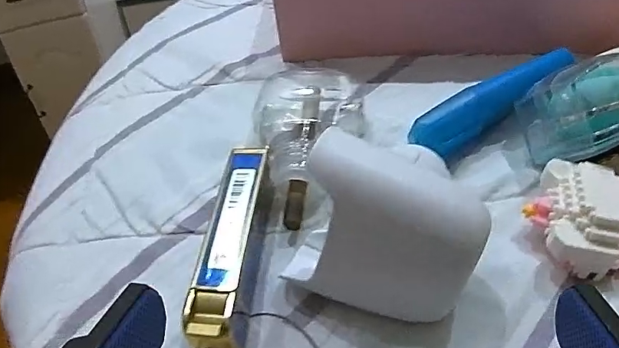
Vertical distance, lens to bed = 14 centimetres
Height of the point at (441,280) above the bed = 2 centimetres
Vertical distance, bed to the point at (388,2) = 3 centimetres
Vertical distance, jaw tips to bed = 2 centimetres
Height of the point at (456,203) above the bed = 4 centimetres
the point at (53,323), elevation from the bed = 0 centimetres
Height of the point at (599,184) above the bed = 2 centimetres
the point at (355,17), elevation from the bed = 2 centimetres
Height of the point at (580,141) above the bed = 2 centimetres
